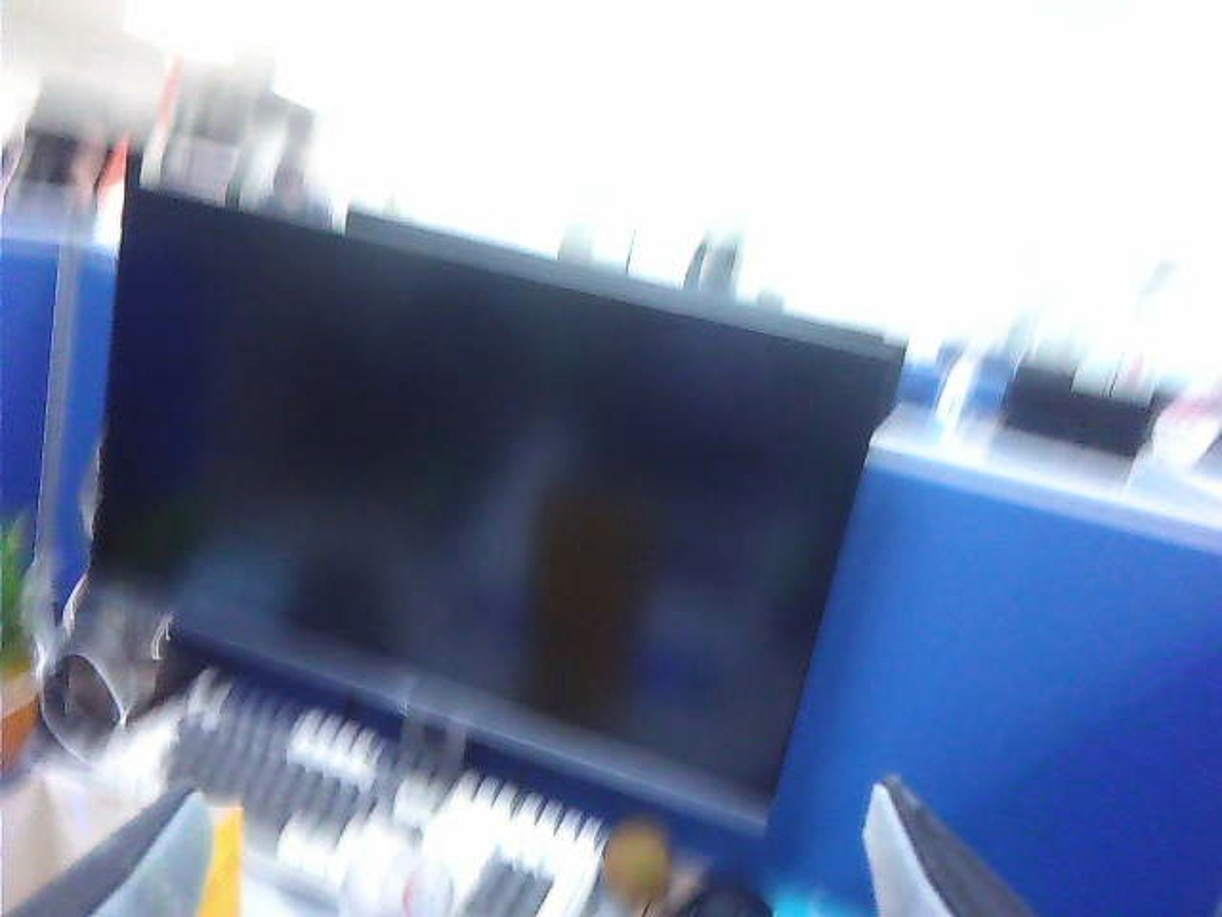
Query: Judging by the image, how wide do you think the dark monitor located at (537, 507) is in centimetres? Answer in JSON.
Result: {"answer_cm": 36}
Query: How long is the dark monitor located at (537, 507) from one end to the other in centimetres? Answer in JSON.
Result: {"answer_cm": 60}
